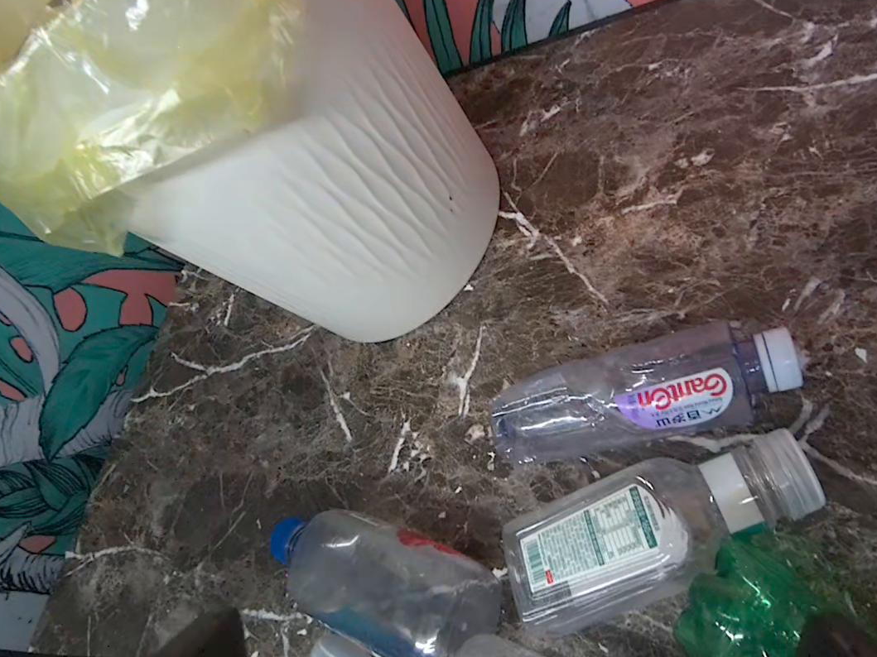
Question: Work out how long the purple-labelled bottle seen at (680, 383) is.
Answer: Around 17.9cm.

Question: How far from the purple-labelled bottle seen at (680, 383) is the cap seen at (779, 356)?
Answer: Around 5.3cm.

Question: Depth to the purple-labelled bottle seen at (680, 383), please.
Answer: Around 30.4cm.

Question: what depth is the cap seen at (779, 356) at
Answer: Around 29.5cm.

